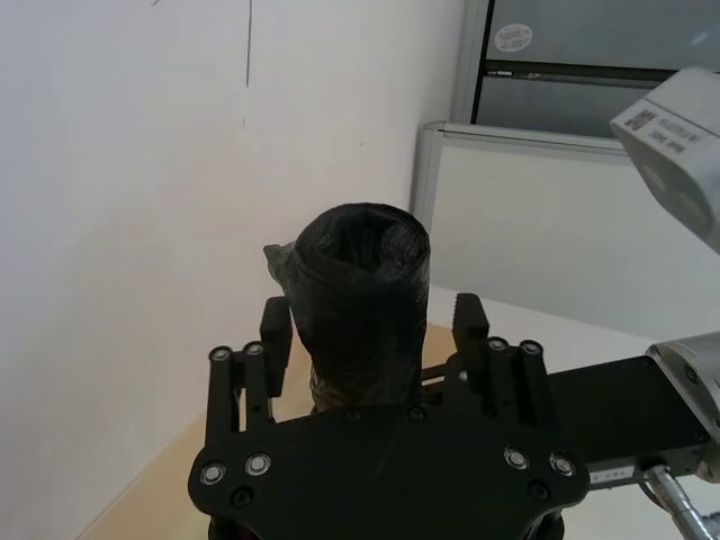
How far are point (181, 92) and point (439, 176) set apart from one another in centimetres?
53.8

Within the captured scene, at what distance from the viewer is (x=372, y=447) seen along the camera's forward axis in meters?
0.109

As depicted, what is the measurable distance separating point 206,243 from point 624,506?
469mm

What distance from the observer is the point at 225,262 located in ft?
1.084

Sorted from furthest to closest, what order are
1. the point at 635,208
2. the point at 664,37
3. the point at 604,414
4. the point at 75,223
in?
the point at 664,37 → the point at 635,208 → the point at 75,223 → the point at 604,414

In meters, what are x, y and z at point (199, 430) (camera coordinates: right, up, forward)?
(-0.128, -0.127, 0.354)

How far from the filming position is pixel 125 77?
210 millimetres

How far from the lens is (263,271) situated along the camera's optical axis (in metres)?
0.385

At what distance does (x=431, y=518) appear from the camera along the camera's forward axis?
0.095m

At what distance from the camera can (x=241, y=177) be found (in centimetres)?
31.7

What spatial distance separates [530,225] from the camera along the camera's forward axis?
0.702 m

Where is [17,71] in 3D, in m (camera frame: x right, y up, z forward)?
(-0.132, 0.077, 0.169)

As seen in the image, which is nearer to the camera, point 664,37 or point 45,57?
point 45,57

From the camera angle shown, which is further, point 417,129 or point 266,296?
point 417,129

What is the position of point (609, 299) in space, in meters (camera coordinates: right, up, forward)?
(0.398, -0.045, 0.698)

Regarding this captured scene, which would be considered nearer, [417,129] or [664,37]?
[417,129]

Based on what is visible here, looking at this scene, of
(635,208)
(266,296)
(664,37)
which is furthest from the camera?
(664,37)

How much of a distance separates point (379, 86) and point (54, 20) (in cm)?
37.7

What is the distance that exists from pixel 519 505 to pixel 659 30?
3.973 ft

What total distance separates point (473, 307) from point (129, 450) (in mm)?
251

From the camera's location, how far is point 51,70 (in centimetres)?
18.0

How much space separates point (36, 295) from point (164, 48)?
0.448ft

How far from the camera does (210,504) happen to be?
9.7cm
